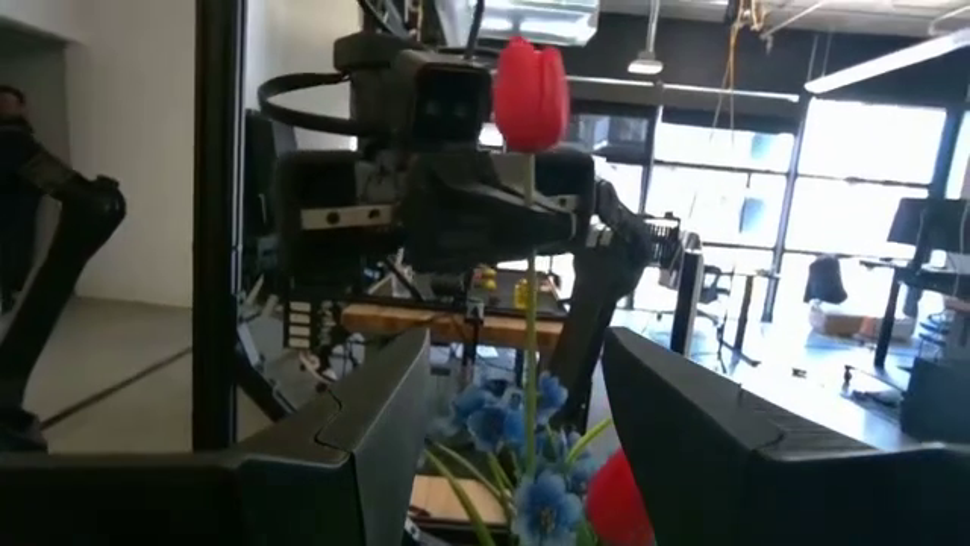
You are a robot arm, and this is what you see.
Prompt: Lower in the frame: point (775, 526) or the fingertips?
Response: point (775, 526)

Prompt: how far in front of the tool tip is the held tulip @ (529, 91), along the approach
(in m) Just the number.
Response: 0.116

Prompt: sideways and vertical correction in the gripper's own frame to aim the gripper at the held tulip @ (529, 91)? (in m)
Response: right 0.008, then up 0.053

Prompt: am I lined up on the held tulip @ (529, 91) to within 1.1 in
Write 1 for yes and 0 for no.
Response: 0

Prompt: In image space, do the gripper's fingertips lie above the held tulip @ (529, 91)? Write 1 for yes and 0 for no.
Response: 0

